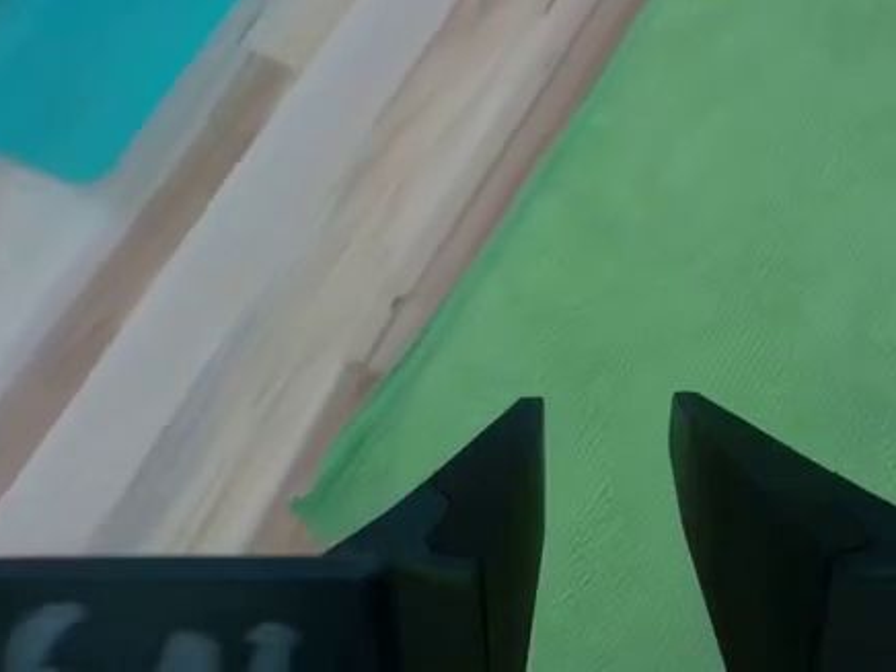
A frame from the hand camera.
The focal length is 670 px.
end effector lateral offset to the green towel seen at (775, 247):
Right: 6.3cm.
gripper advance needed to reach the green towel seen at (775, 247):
10.7cm.
